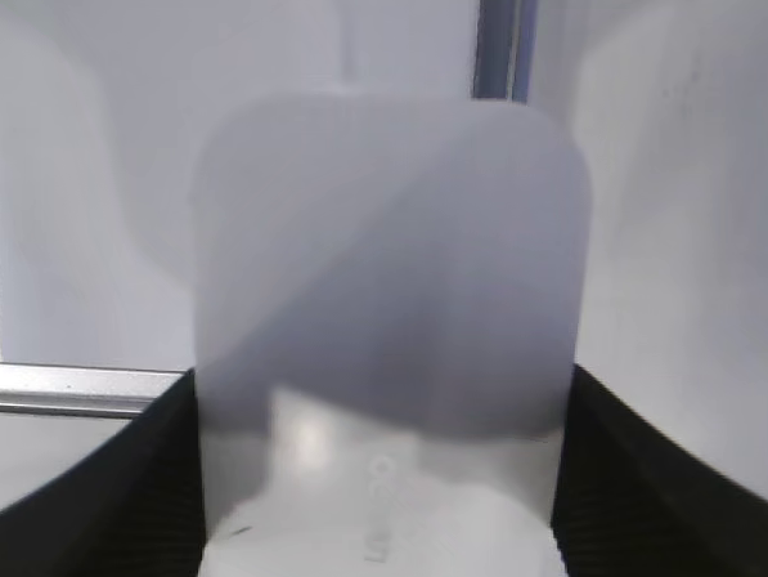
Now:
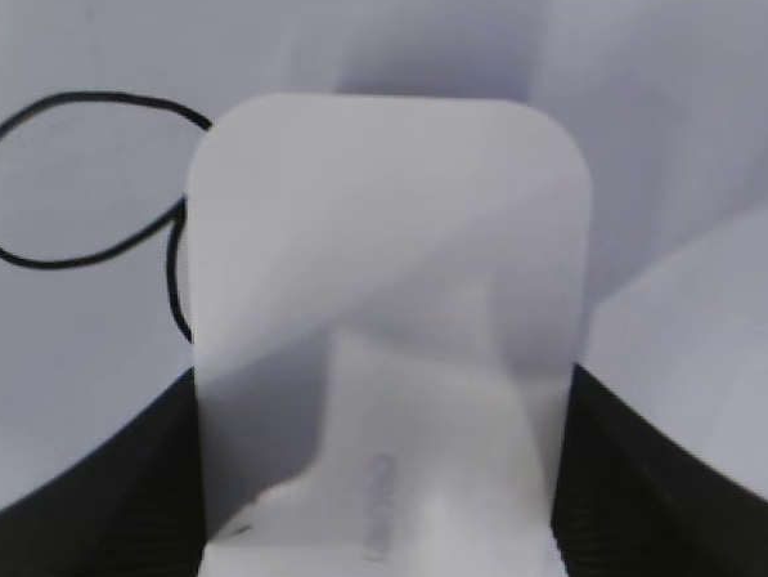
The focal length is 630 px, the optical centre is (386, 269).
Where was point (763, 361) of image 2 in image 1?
out of view
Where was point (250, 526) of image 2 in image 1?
moved
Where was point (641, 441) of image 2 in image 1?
on the gripper
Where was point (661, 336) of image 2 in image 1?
out of view
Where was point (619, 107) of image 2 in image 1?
out of view
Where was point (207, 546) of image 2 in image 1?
moved
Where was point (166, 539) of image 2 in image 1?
on the gripper
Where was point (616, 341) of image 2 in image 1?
out of view
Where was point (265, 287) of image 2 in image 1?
out of view
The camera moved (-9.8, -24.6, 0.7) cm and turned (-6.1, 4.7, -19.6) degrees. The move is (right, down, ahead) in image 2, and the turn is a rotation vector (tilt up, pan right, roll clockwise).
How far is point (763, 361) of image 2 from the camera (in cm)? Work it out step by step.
In image 1: out of view, so can't triangulate
Depth ≈ 15.4 cm
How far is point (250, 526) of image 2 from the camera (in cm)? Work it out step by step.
In image 1: it moved, so can't triangulate
Depth ≈ 10.5 cm
